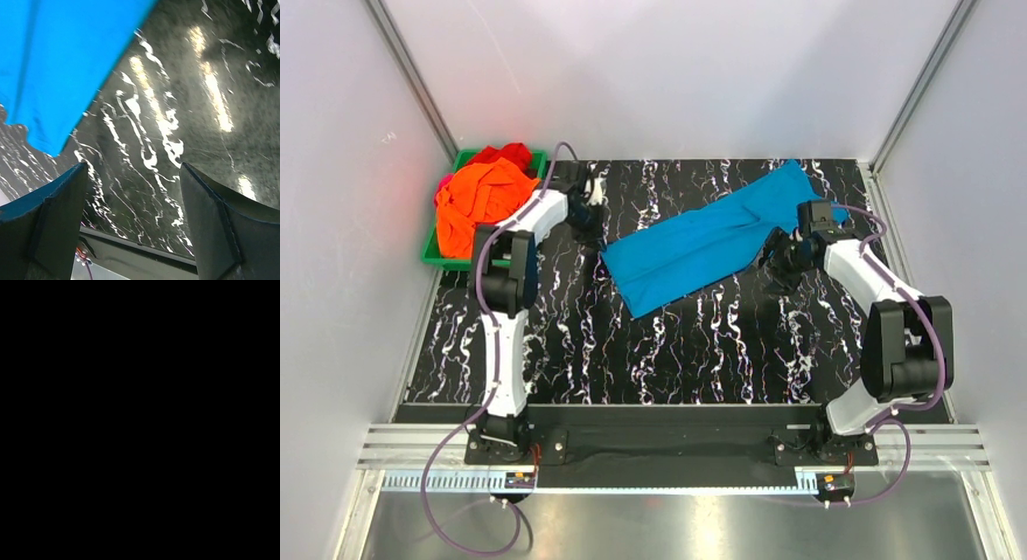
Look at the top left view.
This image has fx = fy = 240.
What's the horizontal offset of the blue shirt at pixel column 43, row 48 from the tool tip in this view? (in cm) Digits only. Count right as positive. -9.9
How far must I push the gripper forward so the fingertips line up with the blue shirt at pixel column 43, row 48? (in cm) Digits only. 15.9
